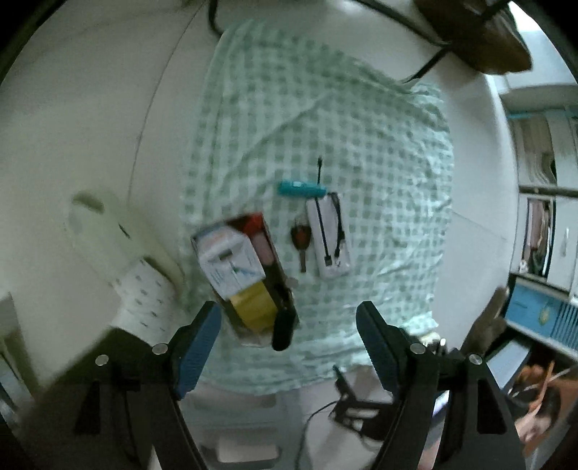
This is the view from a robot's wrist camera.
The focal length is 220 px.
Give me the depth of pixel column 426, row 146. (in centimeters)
Approx. 40.1 centimeters.
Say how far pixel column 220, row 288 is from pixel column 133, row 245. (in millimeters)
Approx. 149 millimeters.
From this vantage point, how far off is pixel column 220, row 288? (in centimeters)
Approx. 18.3 centimeters.
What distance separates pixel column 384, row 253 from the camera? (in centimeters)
Approx. 41.5 centimeters.
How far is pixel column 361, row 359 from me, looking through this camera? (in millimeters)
Approx. 440 millimeters.
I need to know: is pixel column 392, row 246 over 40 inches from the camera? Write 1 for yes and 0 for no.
0
